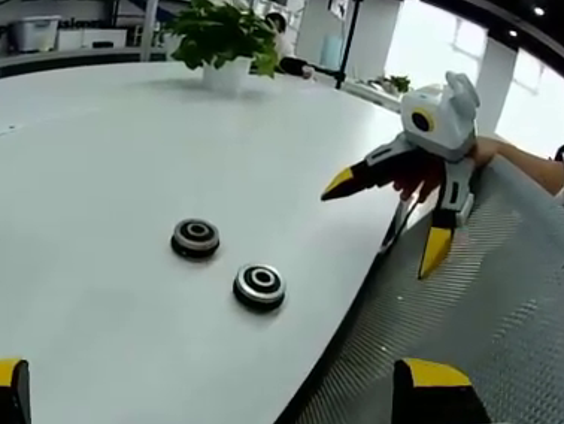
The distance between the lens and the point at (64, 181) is 12.4 in.
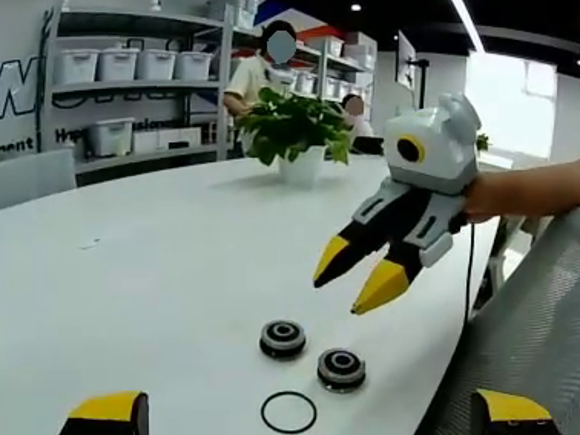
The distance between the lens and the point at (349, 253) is 11.0 in.
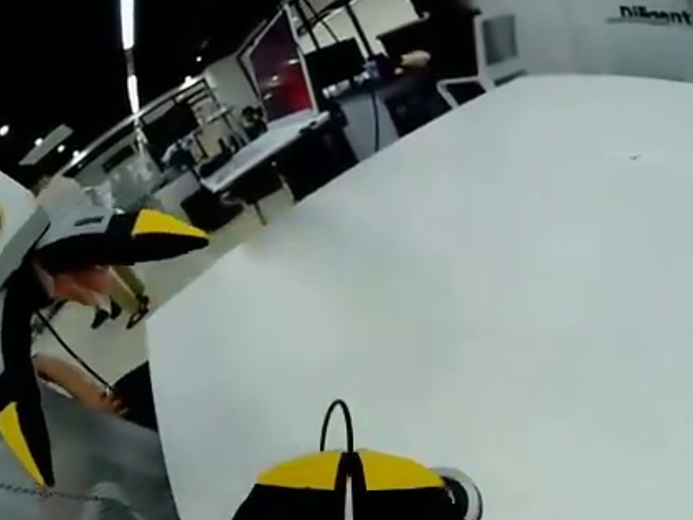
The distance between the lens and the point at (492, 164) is 17.4 in.
